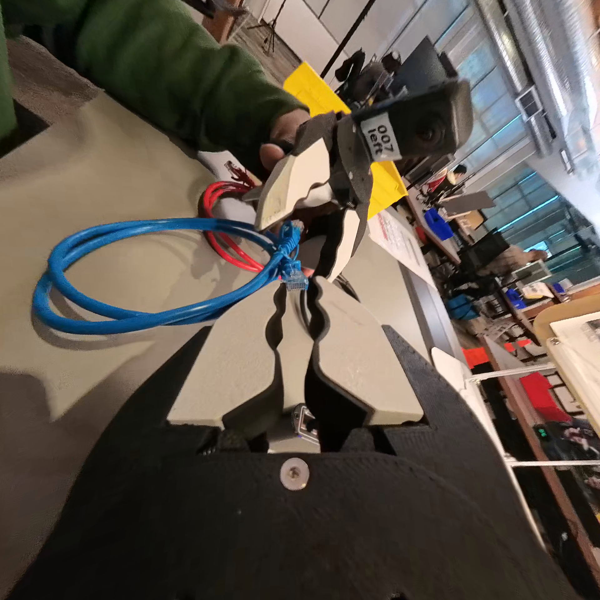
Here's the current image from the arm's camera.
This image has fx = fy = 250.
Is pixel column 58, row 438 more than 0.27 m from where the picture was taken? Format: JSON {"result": false}
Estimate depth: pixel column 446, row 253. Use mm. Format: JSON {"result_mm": 2434}
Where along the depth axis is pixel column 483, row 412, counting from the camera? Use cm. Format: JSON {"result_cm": 48.8}
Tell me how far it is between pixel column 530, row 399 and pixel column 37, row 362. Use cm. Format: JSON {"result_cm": 208.8}
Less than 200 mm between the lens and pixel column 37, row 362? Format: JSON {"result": true}
